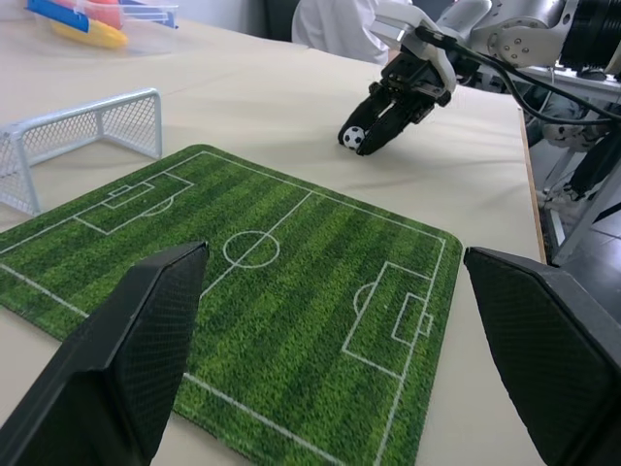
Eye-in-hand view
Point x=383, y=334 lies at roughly 19 centimeters from the camera.
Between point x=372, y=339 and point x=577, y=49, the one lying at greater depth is point x=577, y=49.
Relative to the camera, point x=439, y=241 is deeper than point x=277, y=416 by 12 centimeters.
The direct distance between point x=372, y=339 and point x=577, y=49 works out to 30 centimeters.
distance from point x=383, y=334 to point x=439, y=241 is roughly 10 centimeters
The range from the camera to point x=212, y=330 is 18 centimeters.
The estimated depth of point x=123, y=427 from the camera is 6 centimeters.
